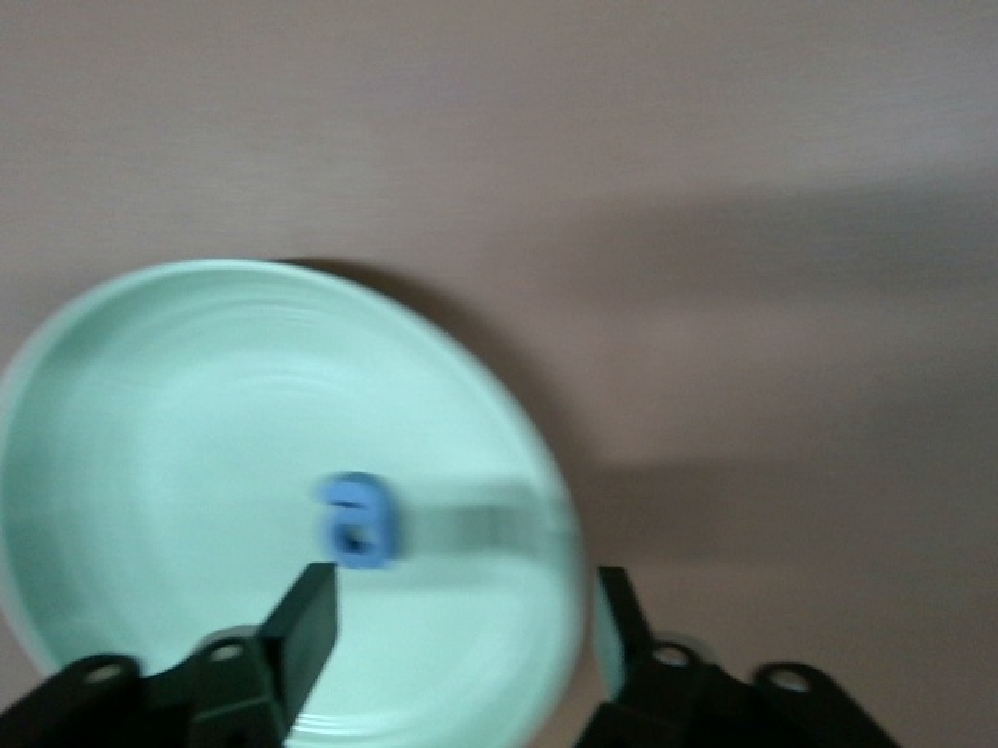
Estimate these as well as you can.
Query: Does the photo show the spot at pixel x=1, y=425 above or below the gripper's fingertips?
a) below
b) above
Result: b
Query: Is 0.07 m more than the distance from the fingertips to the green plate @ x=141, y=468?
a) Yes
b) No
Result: b
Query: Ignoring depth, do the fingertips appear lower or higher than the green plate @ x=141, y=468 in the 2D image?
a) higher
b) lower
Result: b
